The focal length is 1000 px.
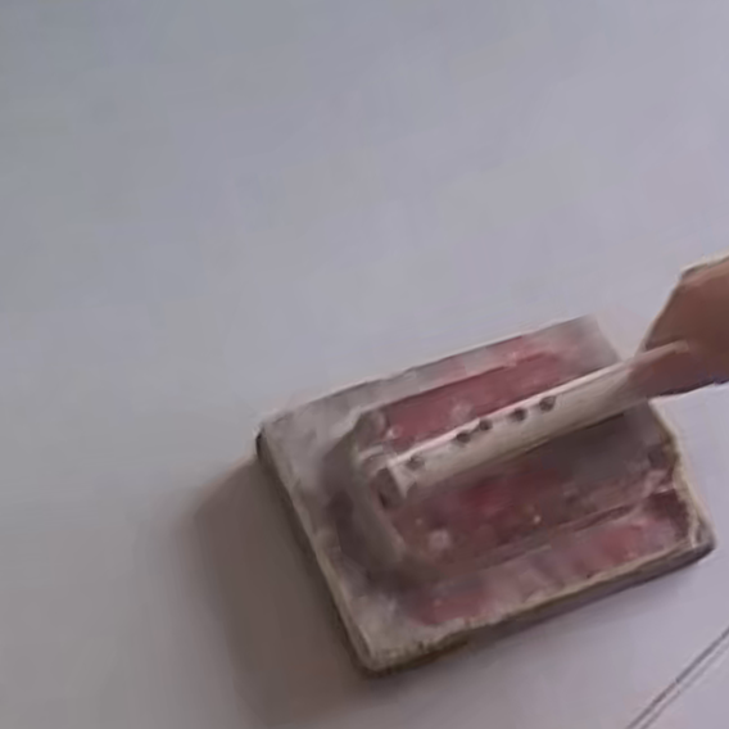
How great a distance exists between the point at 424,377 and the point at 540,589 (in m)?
0.134

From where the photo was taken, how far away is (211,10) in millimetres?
1152

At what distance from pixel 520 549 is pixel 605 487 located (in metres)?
0.060

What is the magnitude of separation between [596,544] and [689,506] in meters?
0.059

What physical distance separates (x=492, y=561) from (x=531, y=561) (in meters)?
0.024

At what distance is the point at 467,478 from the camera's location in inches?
20.81

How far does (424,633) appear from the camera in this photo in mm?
502

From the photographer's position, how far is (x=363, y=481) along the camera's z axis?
0.532 metres

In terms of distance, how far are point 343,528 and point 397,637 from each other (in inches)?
2.46

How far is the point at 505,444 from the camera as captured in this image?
20.92 inches

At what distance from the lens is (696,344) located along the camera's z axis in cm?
54.3

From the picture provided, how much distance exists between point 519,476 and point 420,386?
2.96 inches

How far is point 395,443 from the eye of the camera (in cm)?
53.9

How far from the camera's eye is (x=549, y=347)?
593 mm

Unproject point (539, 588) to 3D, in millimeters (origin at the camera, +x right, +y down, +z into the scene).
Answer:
(92, 118, 524)

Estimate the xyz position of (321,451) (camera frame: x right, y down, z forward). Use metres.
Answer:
(-0.023, 0.048, 0.549)

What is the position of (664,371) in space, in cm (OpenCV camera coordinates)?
(16.1, 0.4, 54.2)

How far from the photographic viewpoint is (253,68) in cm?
135.5

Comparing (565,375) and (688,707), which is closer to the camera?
(688,707)
